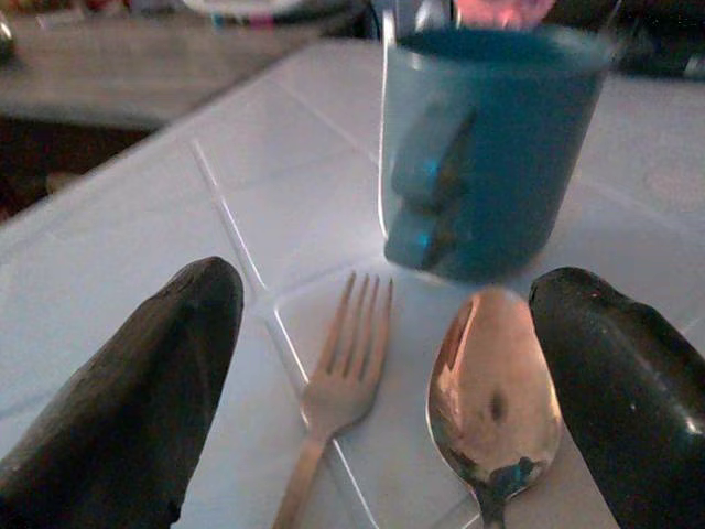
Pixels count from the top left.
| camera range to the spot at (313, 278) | 18.7 centimetres. |
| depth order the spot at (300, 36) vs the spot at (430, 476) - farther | The spot at (300, 36). |
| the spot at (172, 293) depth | 7.8 centimetres. |
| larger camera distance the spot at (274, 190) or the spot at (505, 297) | The spot at (274, 190). |
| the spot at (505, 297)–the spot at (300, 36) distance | 54.7 centimetres. |
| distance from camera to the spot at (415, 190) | 14.8 centimetres. |
